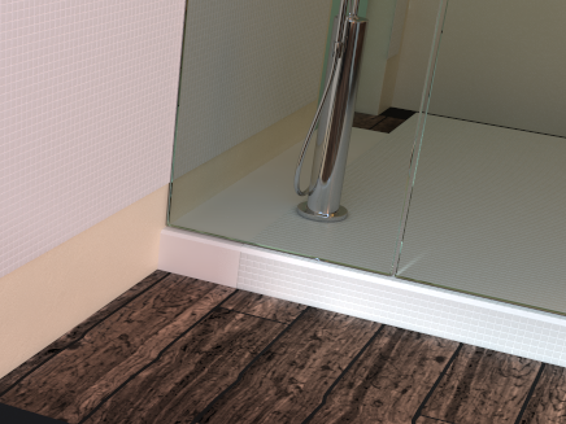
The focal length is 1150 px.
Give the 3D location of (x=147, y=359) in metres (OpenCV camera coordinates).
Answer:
(-0.33, 0.36, 2.75)

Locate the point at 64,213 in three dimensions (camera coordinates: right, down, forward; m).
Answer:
(-0.51, 0.00, 2.67)

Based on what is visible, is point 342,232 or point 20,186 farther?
point 342,232

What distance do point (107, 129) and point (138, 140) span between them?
191 mm

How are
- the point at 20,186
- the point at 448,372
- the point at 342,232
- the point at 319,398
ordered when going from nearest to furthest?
the point at 20,186, the point at 319,398, the point at 448,372, the point at 342,232

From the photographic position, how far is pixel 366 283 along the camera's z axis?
307cm

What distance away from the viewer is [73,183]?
8.78 feet

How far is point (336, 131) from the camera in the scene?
2994 millimetres

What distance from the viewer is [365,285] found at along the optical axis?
308cm

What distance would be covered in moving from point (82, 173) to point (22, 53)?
43 centimetres

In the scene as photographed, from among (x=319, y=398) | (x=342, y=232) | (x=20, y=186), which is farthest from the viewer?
(x=342, y=232)

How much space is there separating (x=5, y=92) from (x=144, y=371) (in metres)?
0.76

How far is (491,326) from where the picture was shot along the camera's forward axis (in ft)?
9.82

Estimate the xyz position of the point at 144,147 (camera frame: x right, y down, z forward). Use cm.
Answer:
(-36, -17, 300)

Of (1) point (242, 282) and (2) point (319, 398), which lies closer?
(2) point (319, 398)

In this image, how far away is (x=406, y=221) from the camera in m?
3.00

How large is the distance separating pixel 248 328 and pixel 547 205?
807 millimetres

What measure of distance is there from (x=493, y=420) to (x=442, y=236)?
0.54m

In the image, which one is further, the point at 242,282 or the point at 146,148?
the point at 242,282

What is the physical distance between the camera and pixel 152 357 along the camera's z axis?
9.08 ft

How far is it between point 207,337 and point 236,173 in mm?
488

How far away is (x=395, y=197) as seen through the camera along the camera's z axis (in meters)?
3.00

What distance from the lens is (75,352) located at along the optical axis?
2748 mm
